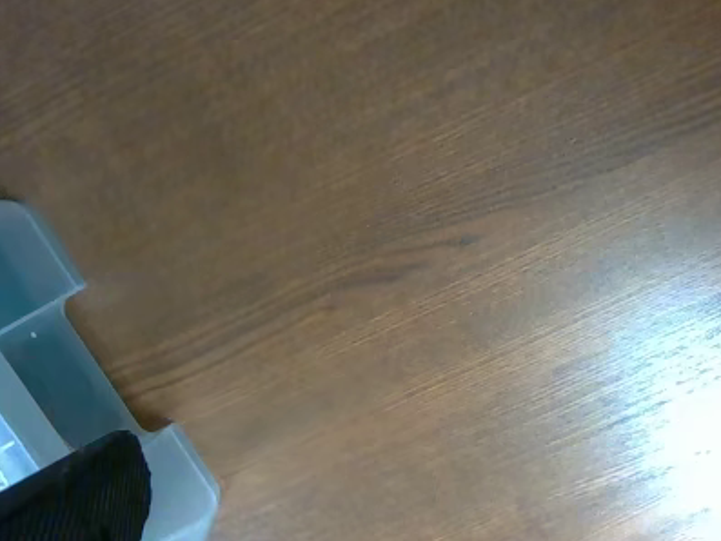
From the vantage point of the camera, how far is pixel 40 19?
0.362 metres

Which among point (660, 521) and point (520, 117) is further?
point (660, 521)

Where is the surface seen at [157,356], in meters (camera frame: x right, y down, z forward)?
(-0.128, 0.055, 0.395)

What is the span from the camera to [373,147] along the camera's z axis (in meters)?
0.357

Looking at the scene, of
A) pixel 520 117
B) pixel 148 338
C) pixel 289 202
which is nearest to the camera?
pixel 520 117

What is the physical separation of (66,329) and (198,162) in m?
0.133

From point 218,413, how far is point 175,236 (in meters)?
0.117

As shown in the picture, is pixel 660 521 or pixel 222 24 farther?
pixel 660 521

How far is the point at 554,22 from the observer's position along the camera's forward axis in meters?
0.333

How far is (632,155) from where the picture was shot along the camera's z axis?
0.343m

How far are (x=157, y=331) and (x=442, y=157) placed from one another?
0.211 meters

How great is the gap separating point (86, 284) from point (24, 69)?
0.436 feet

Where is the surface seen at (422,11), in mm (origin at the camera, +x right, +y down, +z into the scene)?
(37, -153, 340)

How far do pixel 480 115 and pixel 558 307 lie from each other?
0.130 m

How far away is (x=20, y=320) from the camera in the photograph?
0.337 meters

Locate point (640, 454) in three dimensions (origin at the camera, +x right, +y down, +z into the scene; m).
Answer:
(0.186, 0.123, 0.378)

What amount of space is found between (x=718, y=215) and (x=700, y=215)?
0.012 meters

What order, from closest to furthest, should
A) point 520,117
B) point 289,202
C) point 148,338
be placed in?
point 520,117, point 289,202, point 148,338

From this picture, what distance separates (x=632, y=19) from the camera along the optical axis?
328 mm

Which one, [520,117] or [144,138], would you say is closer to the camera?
[520,117]

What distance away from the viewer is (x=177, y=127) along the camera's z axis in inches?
14.43

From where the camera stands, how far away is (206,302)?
385 mm

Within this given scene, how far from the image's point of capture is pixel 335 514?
0.405 metres
